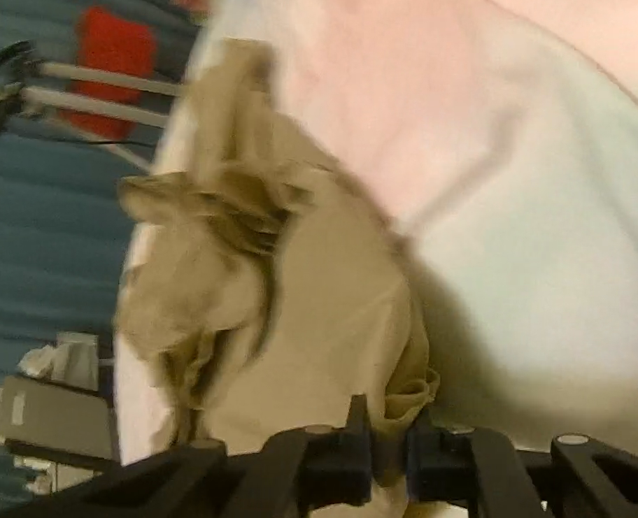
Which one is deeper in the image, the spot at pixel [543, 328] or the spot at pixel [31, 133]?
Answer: The spot at pixel [31, 133].
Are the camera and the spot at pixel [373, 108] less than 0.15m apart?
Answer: No.
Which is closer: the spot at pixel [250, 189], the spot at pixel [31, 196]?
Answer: The spot at pixel [250, 189].
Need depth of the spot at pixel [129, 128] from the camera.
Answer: Roughly 1.179m.
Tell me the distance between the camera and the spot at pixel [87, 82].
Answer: Roughly 1.141m.
